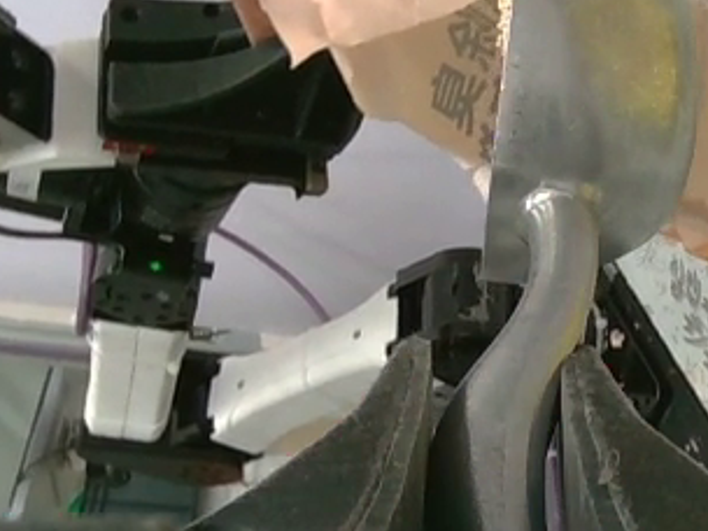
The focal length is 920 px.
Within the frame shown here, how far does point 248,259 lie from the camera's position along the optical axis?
950mm

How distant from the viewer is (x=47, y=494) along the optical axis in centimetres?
102.2

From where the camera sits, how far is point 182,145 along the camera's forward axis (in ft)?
1.261

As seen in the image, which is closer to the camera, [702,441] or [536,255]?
[536,255]

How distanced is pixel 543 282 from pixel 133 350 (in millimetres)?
464

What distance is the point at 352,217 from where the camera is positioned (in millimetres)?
931

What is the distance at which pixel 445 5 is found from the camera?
0.993ft

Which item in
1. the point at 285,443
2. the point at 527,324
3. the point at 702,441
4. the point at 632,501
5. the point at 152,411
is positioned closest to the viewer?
the point at 632,501

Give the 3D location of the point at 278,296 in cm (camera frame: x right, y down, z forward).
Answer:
(-7.4, 3.2, 97.5)

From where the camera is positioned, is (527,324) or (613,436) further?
(527,324)

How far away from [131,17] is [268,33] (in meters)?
0.061

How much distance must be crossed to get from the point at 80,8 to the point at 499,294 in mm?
461

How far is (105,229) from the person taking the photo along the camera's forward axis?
19.04 inches

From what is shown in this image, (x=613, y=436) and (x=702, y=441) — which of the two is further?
(x=702, y=441)

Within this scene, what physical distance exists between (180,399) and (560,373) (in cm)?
60.4

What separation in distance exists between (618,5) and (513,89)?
26 mm

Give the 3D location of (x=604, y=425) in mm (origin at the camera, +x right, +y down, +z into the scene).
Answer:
(29, 18, 102)

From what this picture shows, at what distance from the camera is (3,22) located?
366 mm

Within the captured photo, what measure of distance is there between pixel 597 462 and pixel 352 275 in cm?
87.5

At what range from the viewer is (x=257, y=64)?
0.364 meters

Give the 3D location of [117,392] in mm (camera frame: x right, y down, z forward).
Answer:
(-150, 82, 630)

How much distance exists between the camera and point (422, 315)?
590 millimetres

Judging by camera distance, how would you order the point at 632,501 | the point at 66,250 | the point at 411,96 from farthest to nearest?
the point at 66,250, the point at 411,96, the point at 632,501
